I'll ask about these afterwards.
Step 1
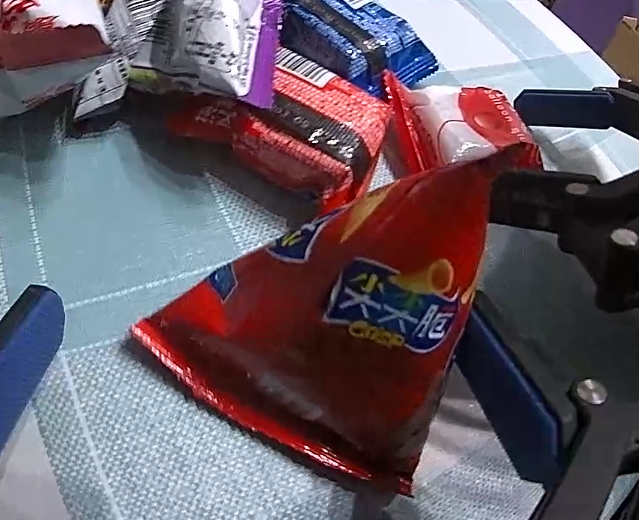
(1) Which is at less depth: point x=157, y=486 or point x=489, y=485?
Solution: Point x=157, y=486.
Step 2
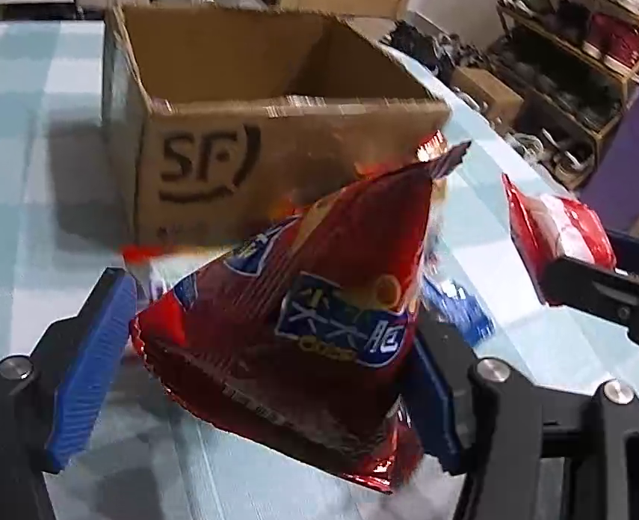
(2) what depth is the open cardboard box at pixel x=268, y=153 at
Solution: 0.342m.
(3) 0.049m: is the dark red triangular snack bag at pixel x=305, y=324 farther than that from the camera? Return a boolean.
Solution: True
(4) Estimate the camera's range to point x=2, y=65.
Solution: 0.502m.
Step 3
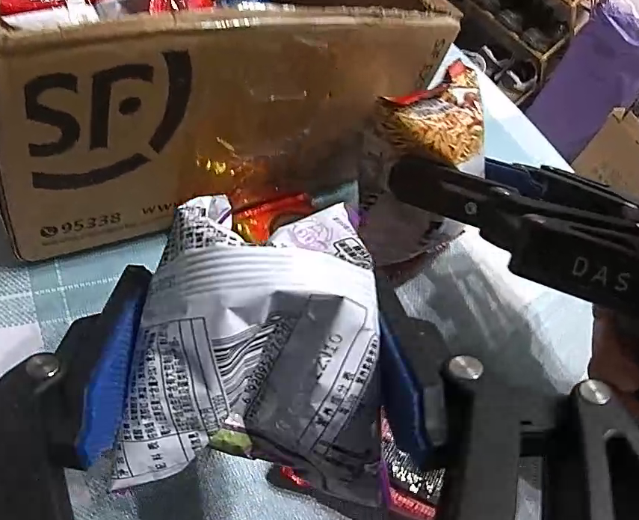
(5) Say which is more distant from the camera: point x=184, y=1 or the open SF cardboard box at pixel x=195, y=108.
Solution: Point x=184, y=1.
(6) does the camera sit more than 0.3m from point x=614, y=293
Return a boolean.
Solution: False
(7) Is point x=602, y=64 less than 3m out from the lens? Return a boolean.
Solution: True
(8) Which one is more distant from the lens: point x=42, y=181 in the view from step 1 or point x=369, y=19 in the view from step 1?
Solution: Point x=369, y=19 in the view from step 1.
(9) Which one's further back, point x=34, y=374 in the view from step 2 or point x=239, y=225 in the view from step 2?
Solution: Point x=239, y=225 in the view from step 2.
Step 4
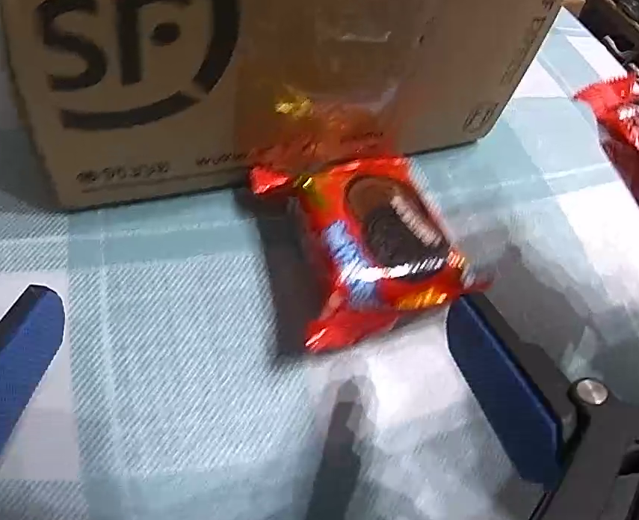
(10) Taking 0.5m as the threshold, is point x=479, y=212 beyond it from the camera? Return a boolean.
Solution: False
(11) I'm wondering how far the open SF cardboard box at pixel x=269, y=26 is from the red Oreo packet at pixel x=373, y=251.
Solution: 0.102m.
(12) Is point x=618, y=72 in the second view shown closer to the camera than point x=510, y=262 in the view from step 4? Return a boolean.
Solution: False
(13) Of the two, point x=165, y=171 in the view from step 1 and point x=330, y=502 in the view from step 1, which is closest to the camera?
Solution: Point x=330, y=502 in the view from step 1.
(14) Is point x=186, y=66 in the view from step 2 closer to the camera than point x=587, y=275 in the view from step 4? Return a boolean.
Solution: False
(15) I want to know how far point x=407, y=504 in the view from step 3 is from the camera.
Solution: 0.204m.
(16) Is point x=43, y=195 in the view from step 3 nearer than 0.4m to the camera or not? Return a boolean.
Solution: True
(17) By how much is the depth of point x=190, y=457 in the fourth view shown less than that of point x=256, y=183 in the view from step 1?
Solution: 0.043m.
